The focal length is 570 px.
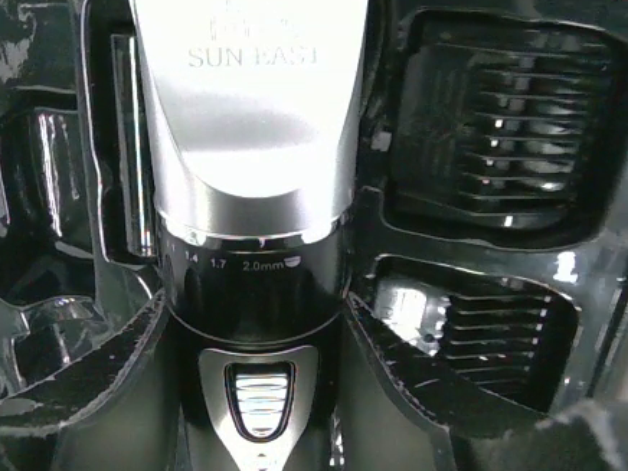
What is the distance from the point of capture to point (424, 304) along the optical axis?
15.9 centimetres

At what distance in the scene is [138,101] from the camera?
0.488 feet

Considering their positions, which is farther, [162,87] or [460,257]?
[460,257]

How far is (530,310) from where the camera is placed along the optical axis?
0.16 metres

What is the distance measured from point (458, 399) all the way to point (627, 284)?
0.08 meters

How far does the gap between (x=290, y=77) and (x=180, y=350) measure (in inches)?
2.42

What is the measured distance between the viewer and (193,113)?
0.10m

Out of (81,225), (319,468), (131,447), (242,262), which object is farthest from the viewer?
(81,225)

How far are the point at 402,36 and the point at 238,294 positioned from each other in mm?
72

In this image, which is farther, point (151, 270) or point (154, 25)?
point (151, 270)

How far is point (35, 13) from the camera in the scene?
0.18m

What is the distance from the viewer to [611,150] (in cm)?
13.3

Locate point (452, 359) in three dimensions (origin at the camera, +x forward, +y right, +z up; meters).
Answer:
(0.164, 0.039, -0.035)

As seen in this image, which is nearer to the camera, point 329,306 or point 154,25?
point 154,25

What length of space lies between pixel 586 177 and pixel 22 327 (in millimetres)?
182

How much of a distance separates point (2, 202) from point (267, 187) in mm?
136

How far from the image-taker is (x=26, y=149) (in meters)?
0.19

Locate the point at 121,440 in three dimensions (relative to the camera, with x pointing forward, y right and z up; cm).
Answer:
(7.2, -2.5, -2.7)

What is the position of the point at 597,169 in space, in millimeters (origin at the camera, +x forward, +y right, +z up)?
(137, 66, 15)

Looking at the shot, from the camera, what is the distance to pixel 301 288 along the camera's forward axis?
0.365ft

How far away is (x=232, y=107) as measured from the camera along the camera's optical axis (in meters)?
0.10

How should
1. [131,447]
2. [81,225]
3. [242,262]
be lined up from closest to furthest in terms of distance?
[131,447], [242,262], [81,225]

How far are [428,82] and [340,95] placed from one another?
0.05 meters
